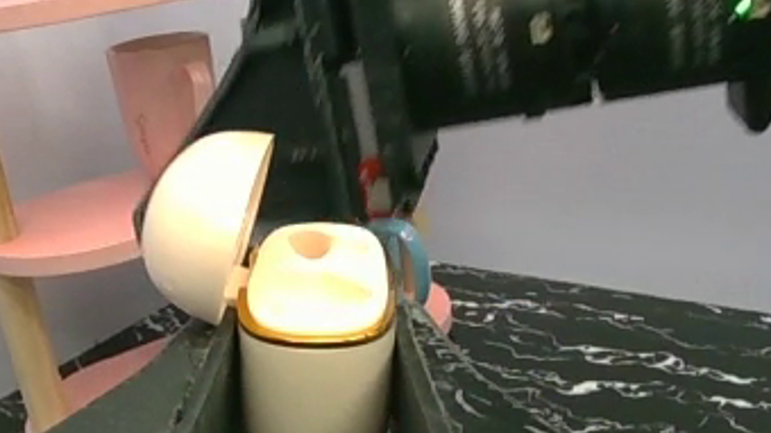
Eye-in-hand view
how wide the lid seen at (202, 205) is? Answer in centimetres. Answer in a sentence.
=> A grasp on the lid seen at (202, 205) requires a jaw opening of about 1.4 cm.
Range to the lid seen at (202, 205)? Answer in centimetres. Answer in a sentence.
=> The lid seen at (202, 205) sits 12.2 cm from the camera.
